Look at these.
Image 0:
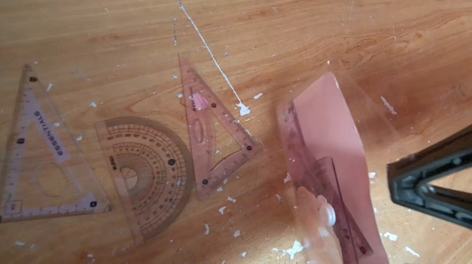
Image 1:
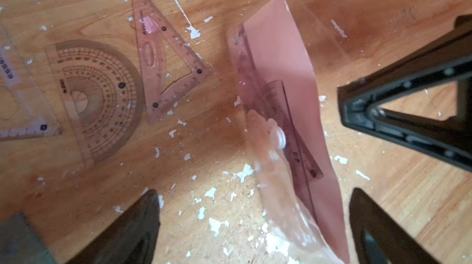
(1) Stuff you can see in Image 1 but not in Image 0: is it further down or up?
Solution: Down.
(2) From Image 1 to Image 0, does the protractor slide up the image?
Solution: No.
